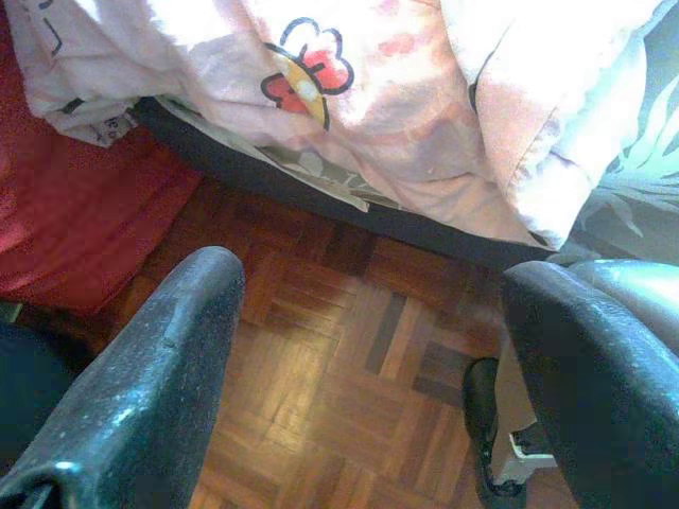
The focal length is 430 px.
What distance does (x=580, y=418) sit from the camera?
0.07 metres

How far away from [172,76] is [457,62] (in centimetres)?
24.2

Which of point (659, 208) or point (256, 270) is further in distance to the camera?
point (256, 270)

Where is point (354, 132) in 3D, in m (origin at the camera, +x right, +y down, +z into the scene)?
(0.012, -0.084, 0.290)

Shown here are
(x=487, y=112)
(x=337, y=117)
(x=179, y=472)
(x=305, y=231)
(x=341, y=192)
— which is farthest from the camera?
(x=305, y=231)

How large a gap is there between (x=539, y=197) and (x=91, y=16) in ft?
1.16

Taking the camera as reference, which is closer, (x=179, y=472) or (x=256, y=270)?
(x=179, y=472)

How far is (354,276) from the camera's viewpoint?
2.234ft

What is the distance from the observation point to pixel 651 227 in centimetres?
33.0

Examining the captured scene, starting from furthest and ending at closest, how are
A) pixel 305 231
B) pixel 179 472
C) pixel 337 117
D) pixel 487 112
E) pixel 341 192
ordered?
pixel 305 231 > pixel 341 192 > pixel 337 117 > pixel 487 112 > pixel 179 472

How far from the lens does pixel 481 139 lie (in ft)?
0.81

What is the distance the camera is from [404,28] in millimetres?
252

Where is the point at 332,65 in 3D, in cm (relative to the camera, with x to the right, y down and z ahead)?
(-0.3, -12.3, 27.4)

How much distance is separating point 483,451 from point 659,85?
483 millimetres

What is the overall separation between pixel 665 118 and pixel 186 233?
0.70 metres

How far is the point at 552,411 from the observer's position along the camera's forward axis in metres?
0.08

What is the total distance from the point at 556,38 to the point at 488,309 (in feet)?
1.62

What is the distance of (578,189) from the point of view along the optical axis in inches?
9.02

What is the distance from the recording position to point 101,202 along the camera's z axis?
0.61 meters

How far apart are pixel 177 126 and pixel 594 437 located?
533 millimetres

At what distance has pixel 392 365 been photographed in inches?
25.09

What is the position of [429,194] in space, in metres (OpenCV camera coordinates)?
(0.069, -0.045, 0.319)

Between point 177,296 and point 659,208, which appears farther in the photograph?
point 659,208
